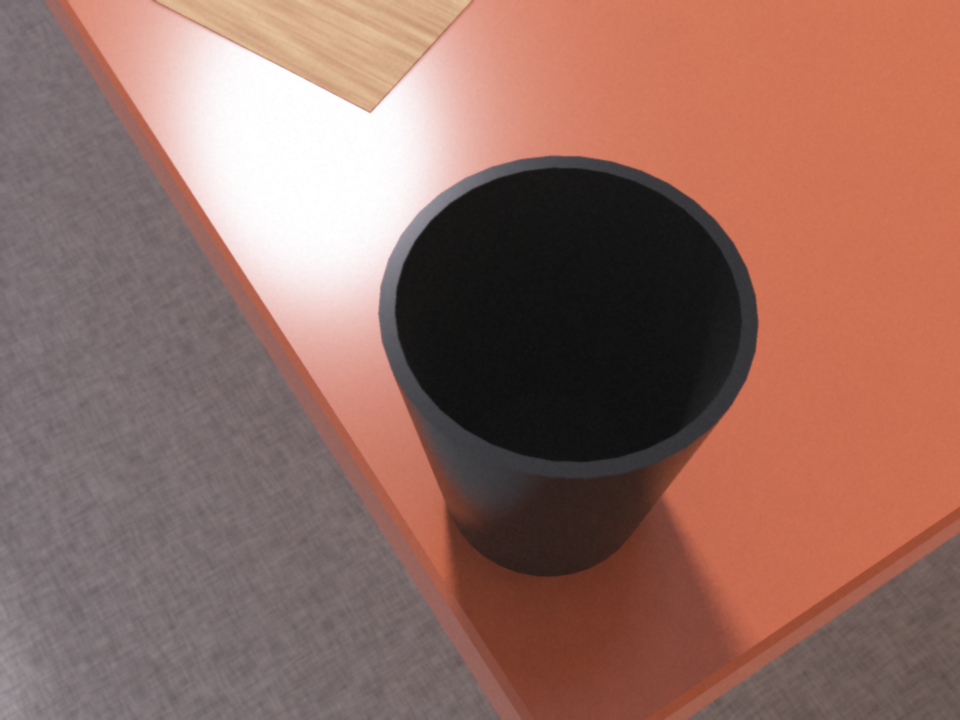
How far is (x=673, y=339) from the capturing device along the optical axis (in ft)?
0.829

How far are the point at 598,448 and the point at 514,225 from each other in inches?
2.65

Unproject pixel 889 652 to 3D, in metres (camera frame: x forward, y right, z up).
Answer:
(0.944, 0.320, -0.228)

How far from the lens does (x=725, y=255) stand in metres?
0.225

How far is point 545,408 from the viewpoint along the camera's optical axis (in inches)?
11.53

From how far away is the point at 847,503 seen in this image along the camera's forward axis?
285 mm

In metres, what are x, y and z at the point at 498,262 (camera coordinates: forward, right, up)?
(0.253, 0.004, 0.020)

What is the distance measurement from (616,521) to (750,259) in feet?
0.360

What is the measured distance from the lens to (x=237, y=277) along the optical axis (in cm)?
31.8

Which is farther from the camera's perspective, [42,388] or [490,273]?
[42,388]

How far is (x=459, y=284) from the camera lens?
25.0 cm

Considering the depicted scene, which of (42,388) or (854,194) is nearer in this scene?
(854,194)

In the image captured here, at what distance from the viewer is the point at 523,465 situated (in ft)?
0.669

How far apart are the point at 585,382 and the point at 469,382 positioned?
2.9 centimetres

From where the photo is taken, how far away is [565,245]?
0.253 metres

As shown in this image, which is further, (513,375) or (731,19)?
(731,19)

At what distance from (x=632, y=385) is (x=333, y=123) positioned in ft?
0.407
